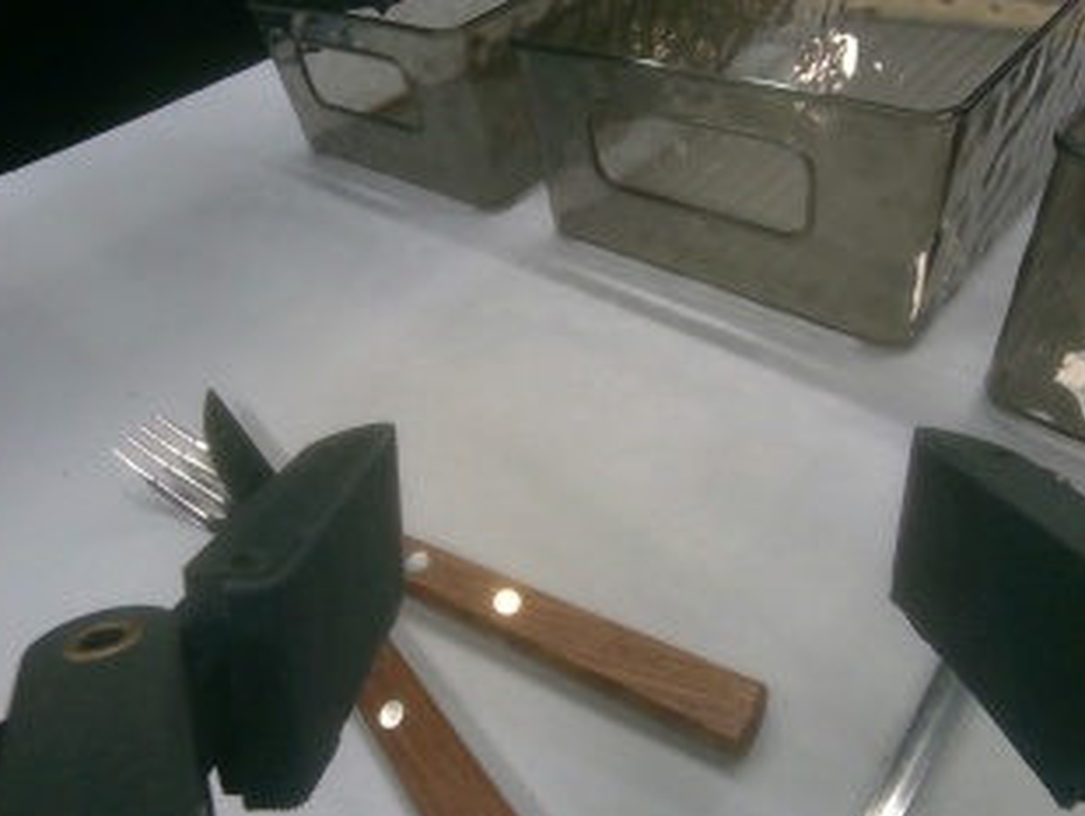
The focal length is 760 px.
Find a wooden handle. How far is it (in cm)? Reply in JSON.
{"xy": [687, 691], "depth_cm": 16.0}
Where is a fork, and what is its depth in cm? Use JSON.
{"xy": [453, 782], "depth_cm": 15.3}
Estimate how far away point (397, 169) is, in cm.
35.9
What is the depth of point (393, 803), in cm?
16.2
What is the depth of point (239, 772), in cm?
6.7
